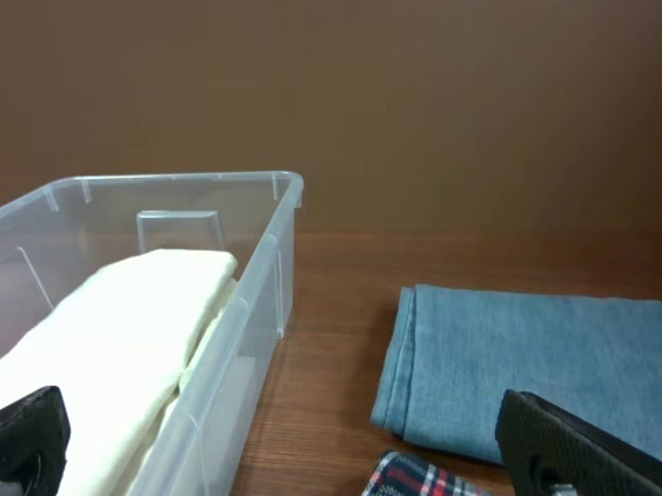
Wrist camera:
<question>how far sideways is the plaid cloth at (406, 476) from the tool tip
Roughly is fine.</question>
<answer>6 cm right</answer>
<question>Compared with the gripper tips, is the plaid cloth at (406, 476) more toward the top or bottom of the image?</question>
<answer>bottom</answer>
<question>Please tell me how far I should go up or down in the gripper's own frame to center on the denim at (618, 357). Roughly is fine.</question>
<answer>12 cm down</answer>
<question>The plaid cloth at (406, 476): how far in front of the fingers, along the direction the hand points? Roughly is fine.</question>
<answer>10 cm</answer>
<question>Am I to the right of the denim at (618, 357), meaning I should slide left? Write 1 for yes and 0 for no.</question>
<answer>0</answer>
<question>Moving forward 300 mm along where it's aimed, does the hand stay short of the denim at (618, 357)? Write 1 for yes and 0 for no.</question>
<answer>0</answer>
